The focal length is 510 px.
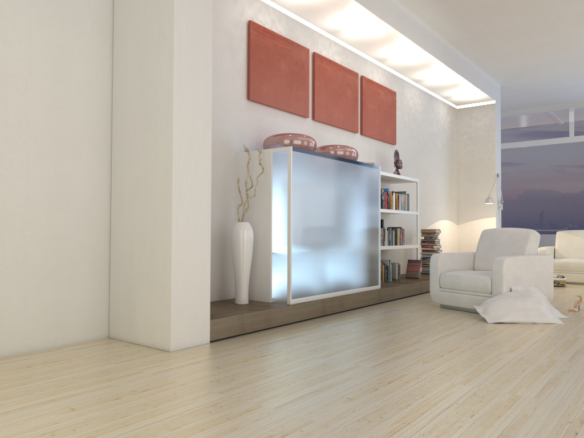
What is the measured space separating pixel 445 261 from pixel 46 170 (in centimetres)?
398

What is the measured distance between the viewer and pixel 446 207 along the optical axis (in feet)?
30.2

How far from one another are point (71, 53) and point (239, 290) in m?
2.27

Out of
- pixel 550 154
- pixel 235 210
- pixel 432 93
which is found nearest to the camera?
pixel 235 210

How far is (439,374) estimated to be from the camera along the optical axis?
9.34ft

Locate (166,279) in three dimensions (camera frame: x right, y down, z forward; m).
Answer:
(-0.84, 0.41, 3.40)

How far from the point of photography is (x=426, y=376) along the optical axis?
9.23 ft

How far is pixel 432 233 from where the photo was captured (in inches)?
303

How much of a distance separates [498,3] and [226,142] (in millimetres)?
3881

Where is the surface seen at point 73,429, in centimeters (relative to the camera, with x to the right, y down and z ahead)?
(-88, 85, 204)

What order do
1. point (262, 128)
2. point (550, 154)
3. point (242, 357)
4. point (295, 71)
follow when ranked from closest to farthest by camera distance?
point (242, 357) < point (262, 128) < point (295, 71) < point (550, 154)

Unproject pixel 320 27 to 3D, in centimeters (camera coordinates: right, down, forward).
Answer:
(34, -228, 602)

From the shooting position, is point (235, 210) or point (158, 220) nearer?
point (158, 220)

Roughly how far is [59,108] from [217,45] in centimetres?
172

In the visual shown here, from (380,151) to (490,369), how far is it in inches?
183

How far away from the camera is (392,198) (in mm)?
6645

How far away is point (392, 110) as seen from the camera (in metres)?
7.46

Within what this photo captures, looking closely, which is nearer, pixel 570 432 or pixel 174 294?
pixel 570 432

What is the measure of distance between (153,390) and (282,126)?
3506 mm

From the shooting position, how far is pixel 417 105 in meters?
8.27

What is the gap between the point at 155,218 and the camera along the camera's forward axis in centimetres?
348

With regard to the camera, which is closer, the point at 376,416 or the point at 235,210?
the point at 376,416

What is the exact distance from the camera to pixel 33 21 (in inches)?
133
